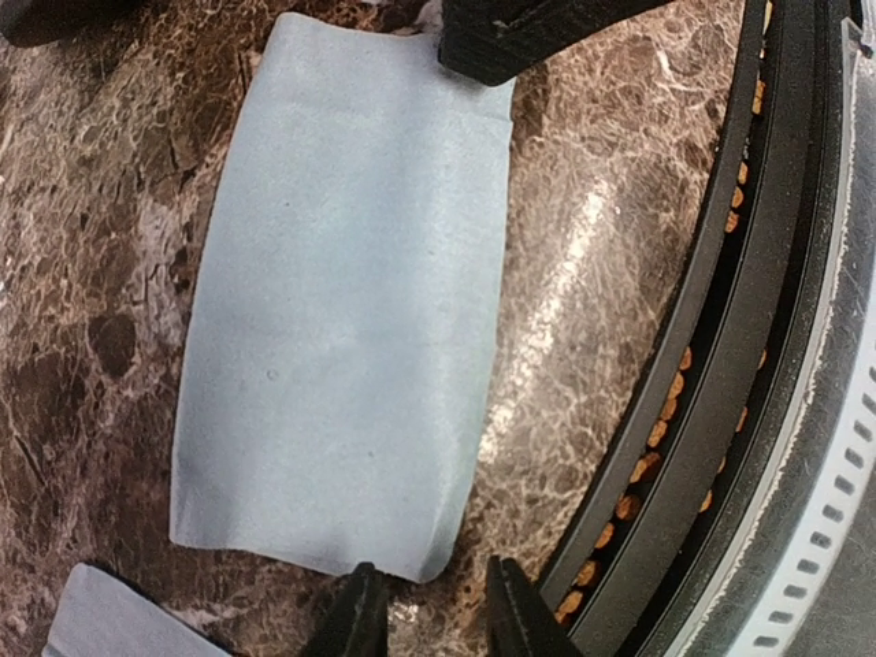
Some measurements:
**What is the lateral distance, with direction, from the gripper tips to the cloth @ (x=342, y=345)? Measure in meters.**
Something like 0.022 meters left.

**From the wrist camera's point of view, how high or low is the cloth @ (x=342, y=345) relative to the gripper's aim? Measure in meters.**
Nudge it 0.040 meters up.

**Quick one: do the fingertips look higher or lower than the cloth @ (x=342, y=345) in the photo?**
The fingertips are lower in the photo.

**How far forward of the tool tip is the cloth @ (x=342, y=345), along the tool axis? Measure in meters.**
Roughly 0.035 meters.

